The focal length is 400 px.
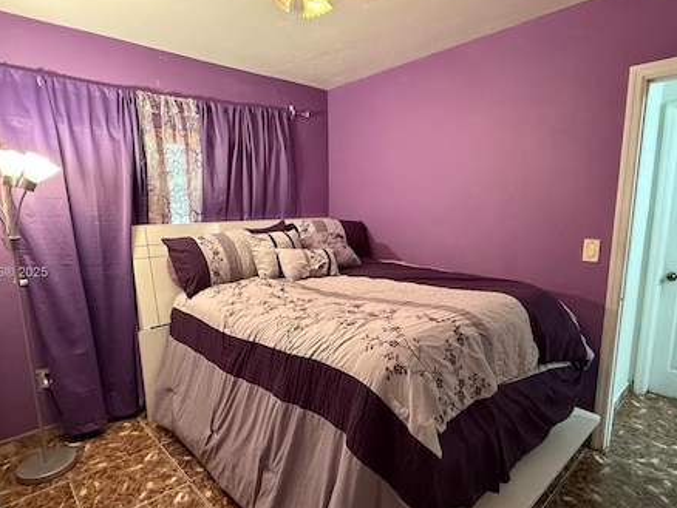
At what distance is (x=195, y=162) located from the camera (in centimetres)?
295

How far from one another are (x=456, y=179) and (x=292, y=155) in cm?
145

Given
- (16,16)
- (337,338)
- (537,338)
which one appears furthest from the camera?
(16,16)

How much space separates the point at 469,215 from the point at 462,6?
1.24 metres

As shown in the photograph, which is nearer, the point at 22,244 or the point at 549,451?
the point at 549,451

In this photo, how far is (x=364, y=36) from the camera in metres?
2.65

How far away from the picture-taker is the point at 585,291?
2289 millimetres

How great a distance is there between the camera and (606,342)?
2205 millimetres

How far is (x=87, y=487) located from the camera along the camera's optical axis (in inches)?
78.4

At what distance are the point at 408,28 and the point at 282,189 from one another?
5.09 ft

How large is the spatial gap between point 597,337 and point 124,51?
3.37 metres

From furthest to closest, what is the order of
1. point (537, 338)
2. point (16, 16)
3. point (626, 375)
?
1. point (626, 375)
2. point (16, 16)
3. point (537, 338)

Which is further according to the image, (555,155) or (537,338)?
(555,155)

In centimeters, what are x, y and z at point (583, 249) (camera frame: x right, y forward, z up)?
(141, 229, 2)

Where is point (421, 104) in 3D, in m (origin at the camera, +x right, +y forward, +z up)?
(0.62, 3.04, 1.11)

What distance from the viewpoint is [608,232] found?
2.19m

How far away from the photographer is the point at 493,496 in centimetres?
156

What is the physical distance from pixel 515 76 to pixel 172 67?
227cm

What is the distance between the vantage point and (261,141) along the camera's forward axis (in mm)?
3289

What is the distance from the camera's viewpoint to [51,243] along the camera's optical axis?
238 cm

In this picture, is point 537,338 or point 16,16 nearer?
point 537,338

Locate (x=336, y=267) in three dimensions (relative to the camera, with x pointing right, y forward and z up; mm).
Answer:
(-14, 2766, -105)

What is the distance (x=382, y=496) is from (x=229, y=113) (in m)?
2.80
